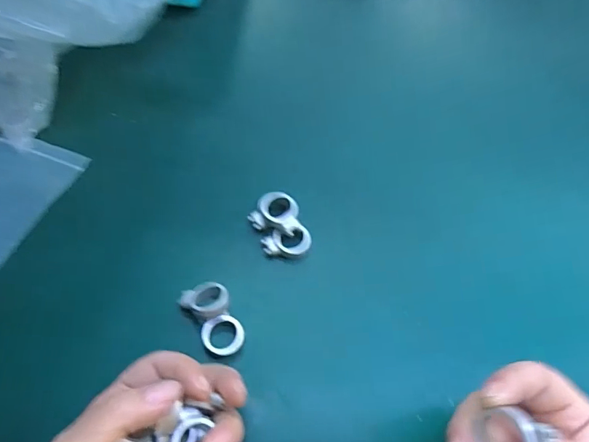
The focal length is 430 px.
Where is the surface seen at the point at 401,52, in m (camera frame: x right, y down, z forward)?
(0.127, -0.200, 0.515)

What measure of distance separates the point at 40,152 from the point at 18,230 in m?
0.073

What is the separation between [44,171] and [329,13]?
1.163 ft

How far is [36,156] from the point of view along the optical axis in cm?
34.7

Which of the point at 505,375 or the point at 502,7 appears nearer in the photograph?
the point at 505,375

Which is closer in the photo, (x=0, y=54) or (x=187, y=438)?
(x=187, y=438)

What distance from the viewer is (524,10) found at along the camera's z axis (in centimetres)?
51.6

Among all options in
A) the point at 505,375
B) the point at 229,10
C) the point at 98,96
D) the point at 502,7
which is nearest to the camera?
the point at 505,375

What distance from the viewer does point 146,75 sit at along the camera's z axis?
0.409m

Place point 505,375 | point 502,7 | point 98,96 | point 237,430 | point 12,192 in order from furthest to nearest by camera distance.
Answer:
point 502,7 → point 98,96 → point 12,192 → point 237,430 → point 505,375

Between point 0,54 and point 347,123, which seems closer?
point 0,54

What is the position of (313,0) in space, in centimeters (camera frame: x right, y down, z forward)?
(2.2, -25.9, 50.8)

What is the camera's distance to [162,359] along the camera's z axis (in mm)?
235

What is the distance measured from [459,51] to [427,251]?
0.236 metres

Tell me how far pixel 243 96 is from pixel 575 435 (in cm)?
39.9

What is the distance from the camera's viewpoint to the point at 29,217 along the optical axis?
321mm

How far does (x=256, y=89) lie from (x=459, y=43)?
0.245 metres

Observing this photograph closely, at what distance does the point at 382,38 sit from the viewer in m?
0.521

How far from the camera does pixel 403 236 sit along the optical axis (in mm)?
492

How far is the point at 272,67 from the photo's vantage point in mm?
480

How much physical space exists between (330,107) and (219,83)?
0.129 metres

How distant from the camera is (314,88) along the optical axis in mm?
493

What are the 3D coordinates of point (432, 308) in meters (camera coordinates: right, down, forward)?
(0.152, 0.096, 0.477)
